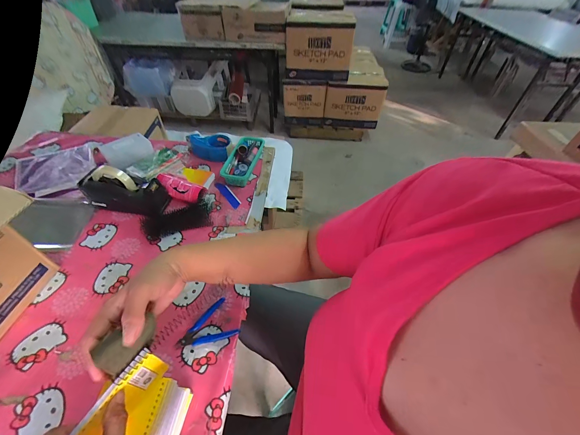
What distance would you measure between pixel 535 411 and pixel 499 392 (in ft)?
0.052

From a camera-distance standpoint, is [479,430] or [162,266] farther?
[162,266]

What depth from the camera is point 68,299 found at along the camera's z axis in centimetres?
55.4

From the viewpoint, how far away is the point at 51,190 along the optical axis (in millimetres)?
721

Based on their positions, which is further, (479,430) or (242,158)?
(242,158)

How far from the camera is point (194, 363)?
1.577ft

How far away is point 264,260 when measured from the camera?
0.387 m

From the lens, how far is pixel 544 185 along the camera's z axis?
0.170 meters

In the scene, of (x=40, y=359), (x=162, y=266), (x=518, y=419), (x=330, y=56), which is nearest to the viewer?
(x=518, y=419)

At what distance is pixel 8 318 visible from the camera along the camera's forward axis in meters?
0.520

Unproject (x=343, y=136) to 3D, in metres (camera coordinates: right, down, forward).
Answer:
(0.428, -0.645, 2.041)

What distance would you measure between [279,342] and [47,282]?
0.535 m

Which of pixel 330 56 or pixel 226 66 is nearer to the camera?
pixel 330 56

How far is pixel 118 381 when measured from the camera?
276 millimetres

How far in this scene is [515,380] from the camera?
14.1 cm

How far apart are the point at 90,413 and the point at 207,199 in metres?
0.545

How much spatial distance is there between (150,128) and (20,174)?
0.510 meters

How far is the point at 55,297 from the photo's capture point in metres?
0.557

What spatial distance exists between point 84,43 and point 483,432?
2333mm

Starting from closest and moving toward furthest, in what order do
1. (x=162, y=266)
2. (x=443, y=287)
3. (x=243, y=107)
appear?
(x=443, y=287) → (x=162, y=266) → (x=243, y=107)

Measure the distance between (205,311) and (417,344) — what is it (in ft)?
1.509

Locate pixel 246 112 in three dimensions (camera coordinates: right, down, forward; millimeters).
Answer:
(-349, -849, 2078)

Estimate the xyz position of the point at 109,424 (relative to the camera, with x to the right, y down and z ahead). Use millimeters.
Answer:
(-176, 203, 251)
